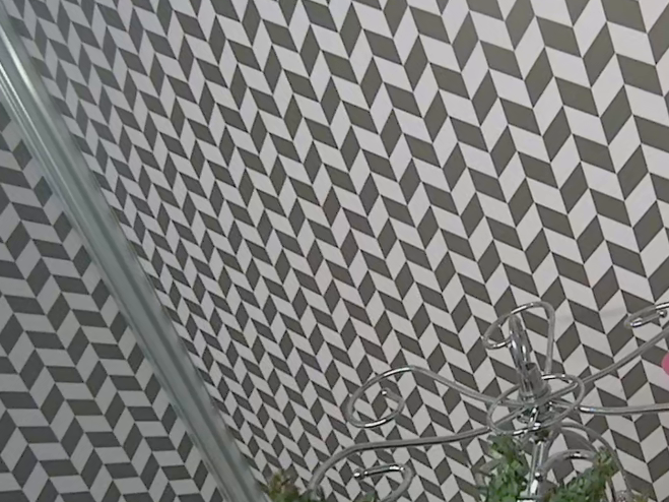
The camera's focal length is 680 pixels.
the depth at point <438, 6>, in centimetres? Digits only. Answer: 48.4
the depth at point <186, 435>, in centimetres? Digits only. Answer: 92.3
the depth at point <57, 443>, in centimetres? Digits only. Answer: 86.2
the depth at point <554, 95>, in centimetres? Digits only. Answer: 45.1
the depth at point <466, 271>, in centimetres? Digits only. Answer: 56.3
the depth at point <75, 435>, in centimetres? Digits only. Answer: 87.7
